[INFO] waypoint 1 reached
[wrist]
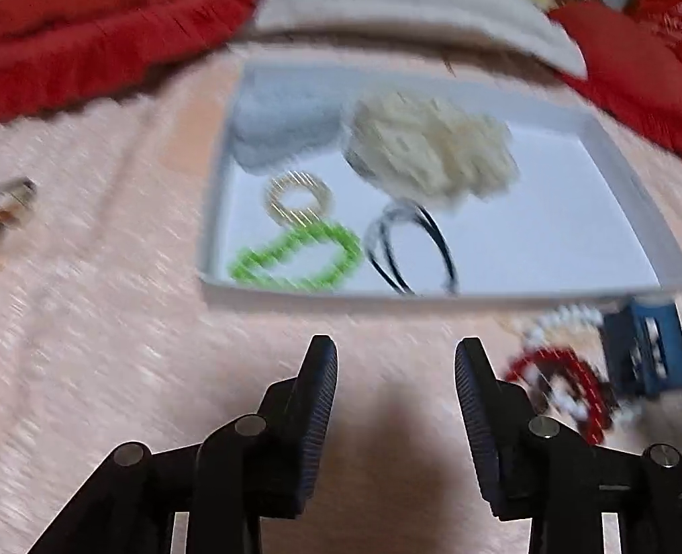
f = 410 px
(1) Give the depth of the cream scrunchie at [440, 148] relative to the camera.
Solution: 254 mm
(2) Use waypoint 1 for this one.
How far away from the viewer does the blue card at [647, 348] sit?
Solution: 197 mm
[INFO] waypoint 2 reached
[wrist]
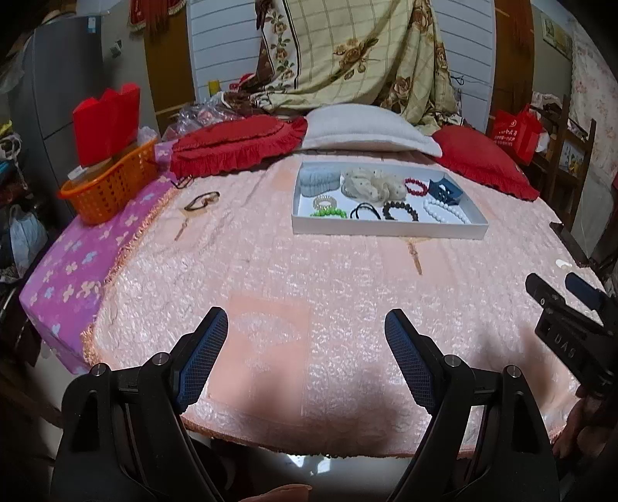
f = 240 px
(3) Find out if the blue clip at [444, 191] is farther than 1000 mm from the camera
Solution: no
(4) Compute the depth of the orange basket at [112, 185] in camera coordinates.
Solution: 412 mm
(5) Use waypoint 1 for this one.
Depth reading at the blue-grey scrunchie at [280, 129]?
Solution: 248 mm
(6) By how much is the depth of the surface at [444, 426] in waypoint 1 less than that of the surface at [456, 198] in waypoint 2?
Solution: 208 mm
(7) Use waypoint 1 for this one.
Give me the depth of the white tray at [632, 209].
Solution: 296 mm
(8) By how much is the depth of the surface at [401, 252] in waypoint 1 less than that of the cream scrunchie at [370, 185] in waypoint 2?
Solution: 163 mm
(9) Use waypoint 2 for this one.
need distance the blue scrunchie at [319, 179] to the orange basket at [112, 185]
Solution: 485 mm
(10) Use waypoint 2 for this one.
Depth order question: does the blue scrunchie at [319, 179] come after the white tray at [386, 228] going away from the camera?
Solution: yes
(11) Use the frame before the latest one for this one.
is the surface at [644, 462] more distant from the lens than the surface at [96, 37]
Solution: no
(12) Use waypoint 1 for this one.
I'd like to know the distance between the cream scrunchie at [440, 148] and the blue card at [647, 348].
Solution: 185 mm
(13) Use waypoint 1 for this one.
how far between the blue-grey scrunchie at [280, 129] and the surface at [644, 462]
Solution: 249 mm
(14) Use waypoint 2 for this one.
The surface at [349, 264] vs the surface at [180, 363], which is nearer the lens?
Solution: the surface at [180, 363]
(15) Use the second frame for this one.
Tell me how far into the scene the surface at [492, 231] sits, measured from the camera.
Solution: 352 mm
